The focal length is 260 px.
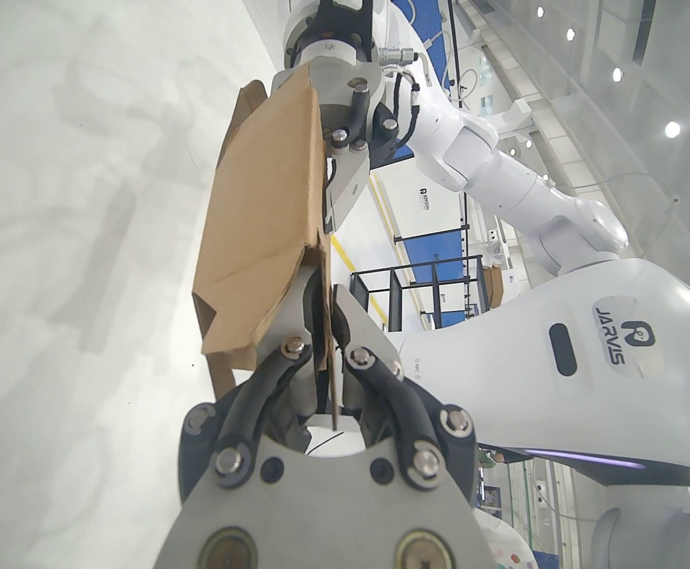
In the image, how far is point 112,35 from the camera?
0.725 ft

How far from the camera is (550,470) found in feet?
12.382

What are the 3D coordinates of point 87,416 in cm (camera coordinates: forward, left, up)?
(18.8, 19.0, -10.0)

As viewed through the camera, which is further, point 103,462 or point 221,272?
point 103,462

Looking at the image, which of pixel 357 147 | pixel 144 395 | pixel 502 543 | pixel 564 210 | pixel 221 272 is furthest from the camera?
pixel 502 543

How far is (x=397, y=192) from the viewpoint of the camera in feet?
11.726

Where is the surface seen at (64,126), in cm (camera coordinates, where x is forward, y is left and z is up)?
(18.8, 21.5, 13.2)

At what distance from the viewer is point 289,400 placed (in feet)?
0.280

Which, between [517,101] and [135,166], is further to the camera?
[517,101]

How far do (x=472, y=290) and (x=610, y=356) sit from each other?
3794 millimetres

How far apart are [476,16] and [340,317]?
295.37 inches

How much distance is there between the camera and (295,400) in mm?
87

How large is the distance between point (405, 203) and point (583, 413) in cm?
371.2

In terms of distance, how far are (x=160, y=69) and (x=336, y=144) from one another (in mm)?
295

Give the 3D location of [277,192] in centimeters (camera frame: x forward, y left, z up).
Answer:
(10.1, 2.1, 3.8)

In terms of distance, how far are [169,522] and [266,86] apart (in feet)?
2.123

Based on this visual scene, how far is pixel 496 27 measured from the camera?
4.355 m

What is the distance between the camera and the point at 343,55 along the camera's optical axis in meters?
0.159

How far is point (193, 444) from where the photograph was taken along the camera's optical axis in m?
0.065

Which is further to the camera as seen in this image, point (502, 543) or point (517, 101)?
point (517, 101)

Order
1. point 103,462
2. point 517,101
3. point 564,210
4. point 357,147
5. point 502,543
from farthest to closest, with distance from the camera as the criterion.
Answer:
point 517,101 > point 502,543 > point 564,210 > point 103,462 > point 357,147

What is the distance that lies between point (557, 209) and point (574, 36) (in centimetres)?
566.0

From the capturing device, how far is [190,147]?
30.4cm
